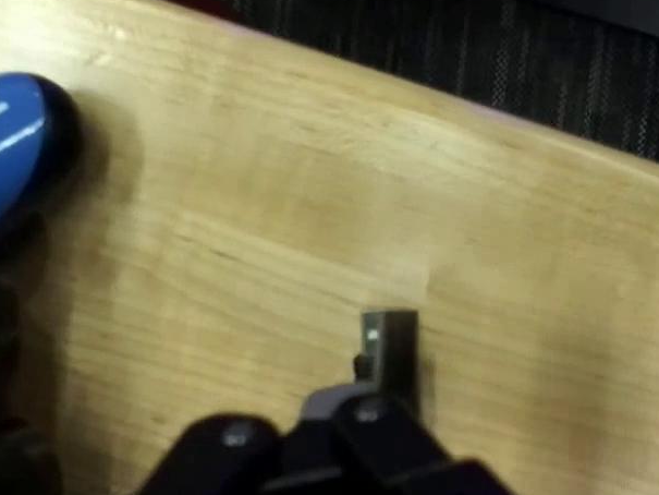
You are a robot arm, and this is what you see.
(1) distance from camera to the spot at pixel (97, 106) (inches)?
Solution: Its depth is about 9.1 in.
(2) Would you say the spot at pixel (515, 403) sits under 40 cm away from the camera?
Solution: Yes.
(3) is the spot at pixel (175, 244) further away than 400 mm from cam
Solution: No.
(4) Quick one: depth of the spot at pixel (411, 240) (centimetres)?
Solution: It's roughly 21.3 cm from the lens.
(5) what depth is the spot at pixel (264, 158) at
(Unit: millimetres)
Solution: Depth: 221 mm.
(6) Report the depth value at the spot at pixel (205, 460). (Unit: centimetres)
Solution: Depth: 10.8 cm.
